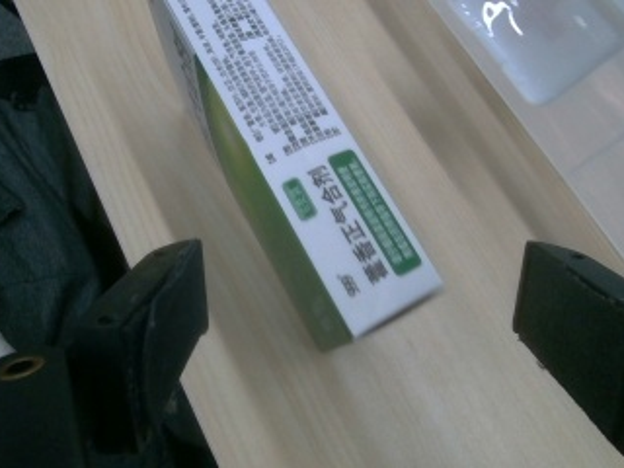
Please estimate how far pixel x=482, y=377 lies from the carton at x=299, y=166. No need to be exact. approx. 14 centimetres
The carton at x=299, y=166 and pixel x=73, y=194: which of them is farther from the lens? pixel x=73, y=194
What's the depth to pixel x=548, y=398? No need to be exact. approx. 19 centimetres
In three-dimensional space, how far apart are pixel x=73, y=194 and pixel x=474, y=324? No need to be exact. approx. 27 centimetres
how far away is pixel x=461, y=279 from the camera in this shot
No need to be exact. approx. 20 centimetres
